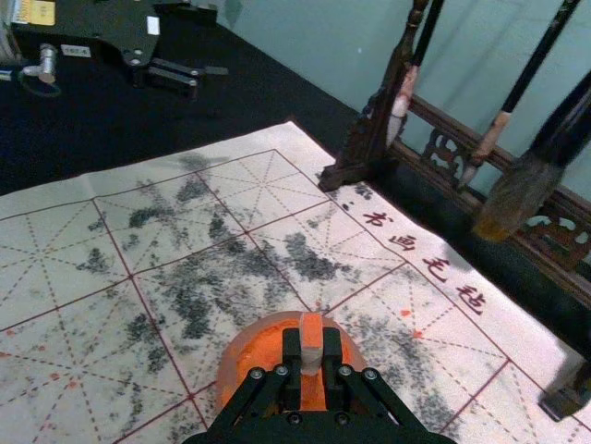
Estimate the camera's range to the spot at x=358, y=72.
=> 49.3 cm
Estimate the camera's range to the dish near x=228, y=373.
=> 21.1 cm
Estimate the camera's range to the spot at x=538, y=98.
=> 33.6 cm
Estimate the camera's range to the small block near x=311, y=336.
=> 14.7 cm
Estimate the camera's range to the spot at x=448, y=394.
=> 23.2 cm
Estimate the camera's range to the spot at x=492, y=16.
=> 34.4 cm
